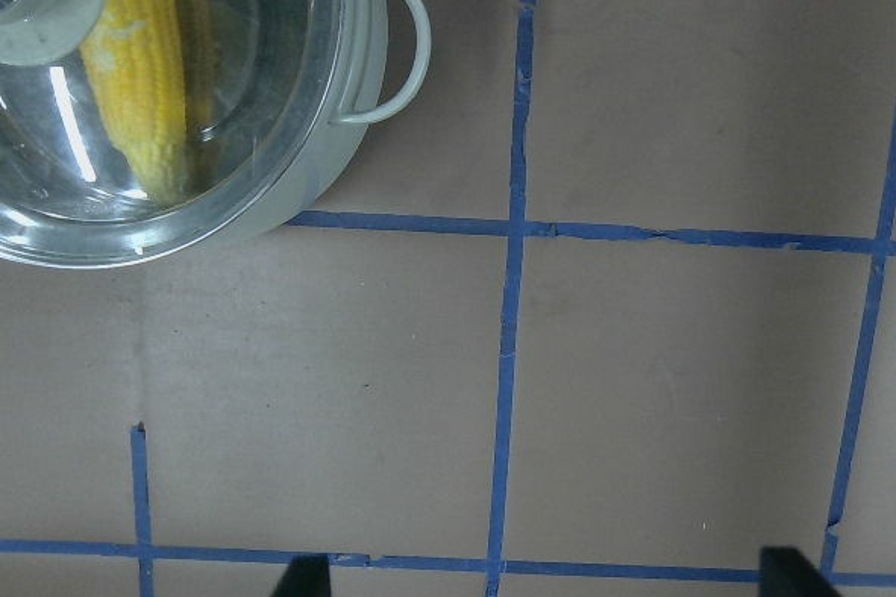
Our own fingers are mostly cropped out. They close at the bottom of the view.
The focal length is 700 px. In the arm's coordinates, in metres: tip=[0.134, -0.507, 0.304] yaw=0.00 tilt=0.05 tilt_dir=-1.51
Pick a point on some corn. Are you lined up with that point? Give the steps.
Corn: at (132, 47)
Going straight down, the gripper lands at: (506, 332)
Error right in the image: about -0.181 m
Error up in the image: about 0.162 m
Image right, in the arm's axes = (cos(yaw), sin(yaw)) = (cos(0.00), sin(0.00)) = (1.000, 0.000)
Image up, in the arm's axes = (-sin(yaw), cos(yaw)) = (0.000, 1.000)
Move = error right * image right + error up * image up = -0.181 * (1.000, 0.000) + 0.162 * (0.000, 1.000) = (-0.181, 0.162) m
Goal = tip + move = (0.134, -0.507) + (-0.181, 0.162) = (-0.047, -0.345) m
Distance to move = sqrt((-0.181)^2 + 0.162^2) = 0.243 m
Lined up (within 0.02 m)? 0.243 >= 0.02, so no
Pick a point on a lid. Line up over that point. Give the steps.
Lid: at (167, 73)
Going straight down, the gripper lands at: (506, 332)
Error right in the image: about -0.170 m
Error up in the image: about 0.152 m
Image right, in the arm's axes = (cos(yaw), sin(yaw)) = (cos(0.00), sin(0.00)) = (1.000, 0.000)
Image up, in the arm's axes = (-sin(yaw), cos(yaw)) = (0.000, 1.000)
Move = error right * image right + error up * image up = -0.170 * (1.000, 0.000) + 0.152 * (0.000, 1.000) = (-0.170, 0.152) m
Goal = tip + move = (0.134, -0.507) + (-0.170, 0.152) = (-0.036, -0.355) m
Distance to move = sqrt((-0.170)^2 + 0.152^2) = 0.228 m
Already lined up (within 0.02 m)? 0.228 >= 0.02, so no
